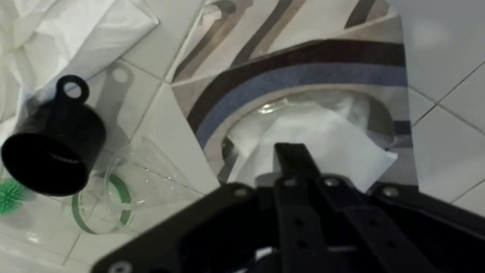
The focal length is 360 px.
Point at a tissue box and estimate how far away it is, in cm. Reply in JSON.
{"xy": [298, 37], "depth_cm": 16.9}
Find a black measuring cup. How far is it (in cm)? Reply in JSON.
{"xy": [49, 154], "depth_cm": 36.8}
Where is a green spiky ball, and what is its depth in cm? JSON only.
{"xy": [6, 199], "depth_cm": 40.3}
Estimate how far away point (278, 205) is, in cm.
10.8
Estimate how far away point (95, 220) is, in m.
0.376
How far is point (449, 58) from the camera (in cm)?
29.9
